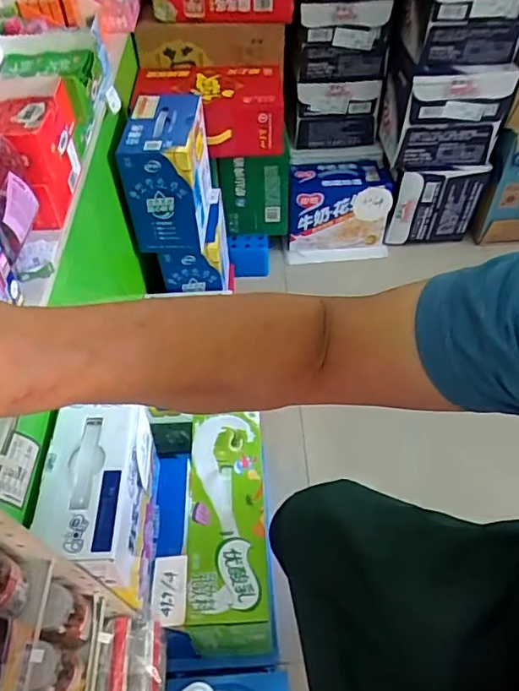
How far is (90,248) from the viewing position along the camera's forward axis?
112.2 centimetres

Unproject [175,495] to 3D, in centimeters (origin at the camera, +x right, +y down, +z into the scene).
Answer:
(-12.9, 23.0, 81.9)

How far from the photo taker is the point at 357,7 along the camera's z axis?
129.3 cm

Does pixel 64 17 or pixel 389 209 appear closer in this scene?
pixel 64 17

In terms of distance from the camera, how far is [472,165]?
1432mm

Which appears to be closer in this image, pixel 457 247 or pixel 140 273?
pixel 140 273

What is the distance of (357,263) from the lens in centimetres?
161.9

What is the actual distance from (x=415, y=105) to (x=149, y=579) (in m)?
1.210

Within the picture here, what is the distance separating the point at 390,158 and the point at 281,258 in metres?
0.403

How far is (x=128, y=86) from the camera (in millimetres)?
1296

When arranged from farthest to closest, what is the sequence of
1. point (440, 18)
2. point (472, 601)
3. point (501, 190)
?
1. point (501, 190)
2. point (440, 18)
3. point (472, 601)

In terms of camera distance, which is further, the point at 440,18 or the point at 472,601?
the point at 440,18

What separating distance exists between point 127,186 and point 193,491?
59.1 centimetres

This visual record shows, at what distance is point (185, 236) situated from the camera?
1.122 meters

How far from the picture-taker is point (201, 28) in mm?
1245

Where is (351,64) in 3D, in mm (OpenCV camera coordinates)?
(239, -734, 1396)

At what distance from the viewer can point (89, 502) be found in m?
0.569

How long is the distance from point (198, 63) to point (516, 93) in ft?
2.541

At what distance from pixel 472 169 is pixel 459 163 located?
43 mm

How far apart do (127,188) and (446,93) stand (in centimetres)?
81.1

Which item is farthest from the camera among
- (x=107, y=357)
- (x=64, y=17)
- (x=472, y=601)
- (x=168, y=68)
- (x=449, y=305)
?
(x=168, y=68)

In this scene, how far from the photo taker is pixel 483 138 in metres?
1.384

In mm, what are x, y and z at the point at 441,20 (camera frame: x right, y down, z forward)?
(410, -732, 1204)
